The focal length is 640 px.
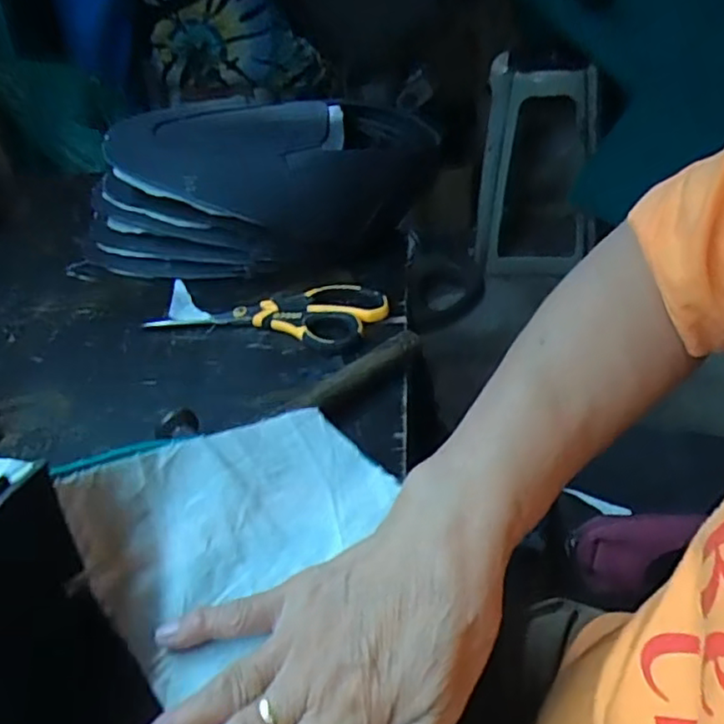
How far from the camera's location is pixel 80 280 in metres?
0.620

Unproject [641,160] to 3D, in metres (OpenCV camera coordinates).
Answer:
(0.718, -0.519, 1.658)

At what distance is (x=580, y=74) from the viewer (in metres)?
1.535

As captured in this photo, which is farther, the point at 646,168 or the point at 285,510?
the point at 646,168

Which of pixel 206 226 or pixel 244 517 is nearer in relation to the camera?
pixel 244 517

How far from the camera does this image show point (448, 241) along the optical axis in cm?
186.6

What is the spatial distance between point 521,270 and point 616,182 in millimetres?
337

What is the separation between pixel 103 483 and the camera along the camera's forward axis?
0.304 m

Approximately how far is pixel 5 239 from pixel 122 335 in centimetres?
24.3

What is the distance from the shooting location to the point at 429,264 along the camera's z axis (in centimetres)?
181.7

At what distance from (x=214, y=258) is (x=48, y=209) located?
288 millimetres

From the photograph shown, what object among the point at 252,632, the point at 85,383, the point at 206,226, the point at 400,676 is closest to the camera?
the point at 400,676

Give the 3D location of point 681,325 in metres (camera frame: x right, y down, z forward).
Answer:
(0.155, -0.018, 0.312)

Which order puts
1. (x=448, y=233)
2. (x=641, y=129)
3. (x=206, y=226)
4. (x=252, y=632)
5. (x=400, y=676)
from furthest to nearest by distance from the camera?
(x=448, y=233) > (x=641, y=129) > (x=206, y=226) > (x=252, y=632) > (x=400, y=676)

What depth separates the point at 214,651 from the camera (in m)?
0.288

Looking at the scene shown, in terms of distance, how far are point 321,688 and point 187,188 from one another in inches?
16.69

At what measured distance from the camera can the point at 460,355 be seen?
1653mm

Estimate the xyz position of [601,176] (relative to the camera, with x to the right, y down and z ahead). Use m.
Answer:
(0.605, -0.468, 1.624)

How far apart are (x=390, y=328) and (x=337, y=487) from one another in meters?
0.198

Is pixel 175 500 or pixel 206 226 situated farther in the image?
pixel 206 226

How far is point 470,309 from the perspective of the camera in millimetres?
1750

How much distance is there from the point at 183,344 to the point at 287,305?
0.090 m

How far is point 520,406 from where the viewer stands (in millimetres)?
300
